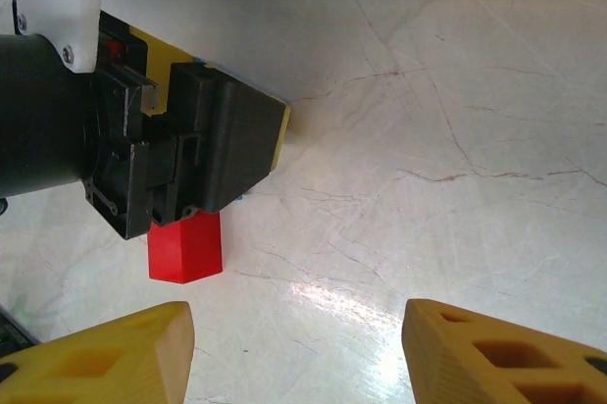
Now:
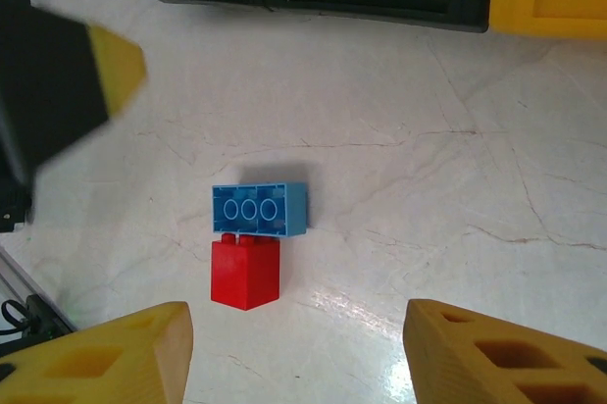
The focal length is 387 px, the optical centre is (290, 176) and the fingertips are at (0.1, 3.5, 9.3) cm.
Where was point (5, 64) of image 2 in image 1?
out of view
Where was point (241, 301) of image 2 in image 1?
[179, 275]
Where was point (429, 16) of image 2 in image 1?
out of view
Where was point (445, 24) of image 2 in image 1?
out of view
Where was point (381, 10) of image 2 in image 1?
out of view
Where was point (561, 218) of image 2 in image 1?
[484, 150]
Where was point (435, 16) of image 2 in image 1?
out of view
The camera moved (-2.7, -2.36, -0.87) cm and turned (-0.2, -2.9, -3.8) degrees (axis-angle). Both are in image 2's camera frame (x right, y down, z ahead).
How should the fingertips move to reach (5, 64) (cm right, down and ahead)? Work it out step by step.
Same point in image 1: out of view, so can't triangulate
Depth by eye ~ 11.5 cm
Right of the camera = (x - centre x) * depth / focal length = (5 - 290) * 11.5 / 387 = -8.5 cm
Down from the camera = (y - centre y) * depth / focal length = (64 - 176) * 11.5 / 387 = -3.3 cm
Offset = (right, down, depth) - fingertips = (-8.5, -3.3, 11.5) - (0.1, 3.5, 9.3) = (-8.6, -6.8, 2.2) cm
Between the fingers? no
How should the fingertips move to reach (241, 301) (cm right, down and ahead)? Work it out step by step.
Same point in image 1: (179, 275)
Lens distortion: small
Corrected for the turn = (179, 275) rotated by (0.2, 2.9, 3.8) degrees = (194, 265)
Disparity in x = 194 - 241 = -47 px
Pixels from centre = 194 - 290 = -96 px
Depth = (focal length * move right - pixels from centre * move ahead) / disparity = (387 * (-2.7) - (-96) * (-0.87)) / (-47) = (-1044.9 - 83.52) / (-47) = -1128.42 / (-47) = 24.0 cm
Right of the camera = (x - centre x) * depth / focal length = (241 - 290) * 24.0 / 387 = -3.0 cm
Down from the camera = (y - centre y) * depth / focal length = (301 - 176) * 24.0 / 387 = 7.8 cm
Offset = (right, down, depth) - fingertips = (-3.0, 7.8, 24.0) - (0.1, 3.5, 9.3) = (-3.1, 4.3, 14.7) cm
Between the fingers? no
